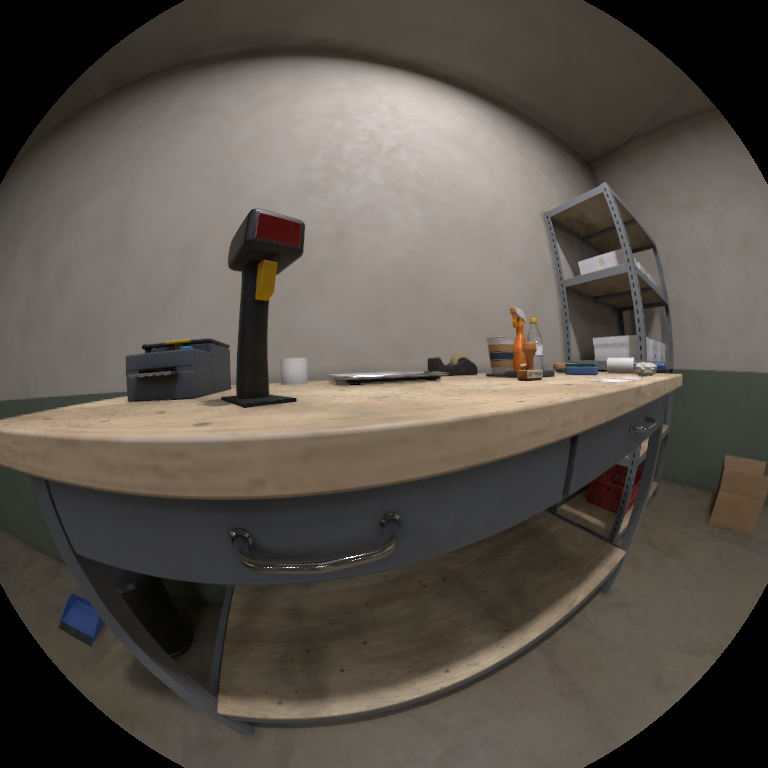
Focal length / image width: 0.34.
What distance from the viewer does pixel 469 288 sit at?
0.910m

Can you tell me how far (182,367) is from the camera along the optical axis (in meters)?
0.285

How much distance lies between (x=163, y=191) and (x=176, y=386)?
936 mm

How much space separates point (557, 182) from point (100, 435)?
2250 mm

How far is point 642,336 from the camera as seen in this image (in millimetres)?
681

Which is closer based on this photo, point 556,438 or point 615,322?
point 556,438

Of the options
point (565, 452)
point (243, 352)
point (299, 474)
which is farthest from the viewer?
point (565, 452)

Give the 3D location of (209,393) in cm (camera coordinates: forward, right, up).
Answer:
(35.1, -27.8, -1.5)

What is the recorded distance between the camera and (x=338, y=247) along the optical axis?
0.757 m

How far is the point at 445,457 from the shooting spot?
0.150 metres

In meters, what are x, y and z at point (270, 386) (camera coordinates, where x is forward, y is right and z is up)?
(0.541, -0.252, -0.006)

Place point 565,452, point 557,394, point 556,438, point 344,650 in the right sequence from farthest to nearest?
1. point 344,650
2. point 565,452
3. point 557,394
4. point 556,438

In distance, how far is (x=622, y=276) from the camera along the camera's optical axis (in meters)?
0.813

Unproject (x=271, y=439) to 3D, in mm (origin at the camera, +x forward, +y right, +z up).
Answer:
(120, -56, -28)

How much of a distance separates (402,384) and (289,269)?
1.791 ft

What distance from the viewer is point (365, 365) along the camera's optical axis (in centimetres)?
80.4

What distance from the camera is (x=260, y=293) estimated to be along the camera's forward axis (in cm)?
22.2

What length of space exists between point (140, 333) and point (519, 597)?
143.6 cm

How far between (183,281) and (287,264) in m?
0.673

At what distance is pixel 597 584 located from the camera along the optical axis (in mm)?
446

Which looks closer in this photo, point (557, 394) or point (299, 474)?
point (299, 474)

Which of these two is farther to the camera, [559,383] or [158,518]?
[559,383]

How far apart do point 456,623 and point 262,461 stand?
2.469 feet
